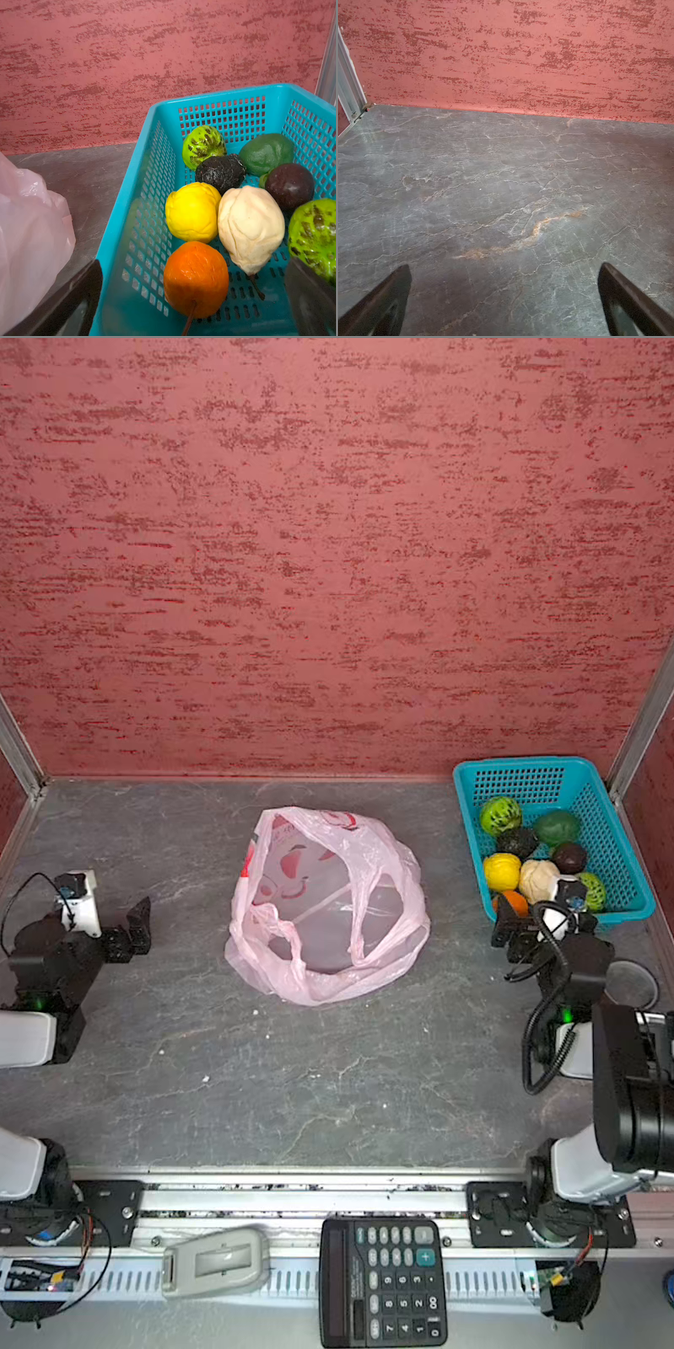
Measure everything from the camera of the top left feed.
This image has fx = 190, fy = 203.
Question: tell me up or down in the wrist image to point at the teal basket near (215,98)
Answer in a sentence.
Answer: In this camera frame, the fingers aim at the teal basket near (215,98) once they move up.

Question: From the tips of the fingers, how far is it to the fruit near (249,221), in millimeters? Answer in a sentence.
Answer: The distance from the fingertips to the fruit near (249,221) is 104 millimeters.

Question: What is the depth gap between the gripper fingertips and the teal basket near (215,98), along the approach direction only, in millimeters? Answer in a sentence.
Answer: The approach-axis offset between the TCP and the teal basket near (215,98) is 304 millimeters.

